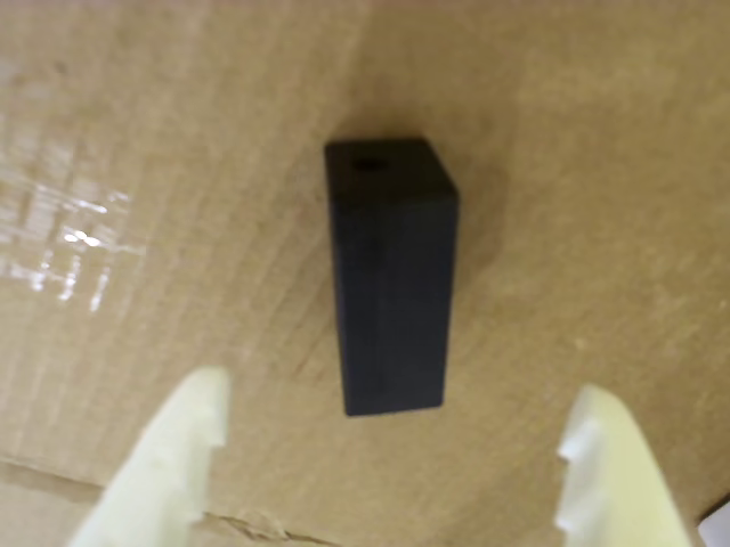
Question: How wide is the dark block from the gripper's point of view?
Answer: 1.4cm

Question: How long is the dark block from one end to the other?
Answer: 3.7cm

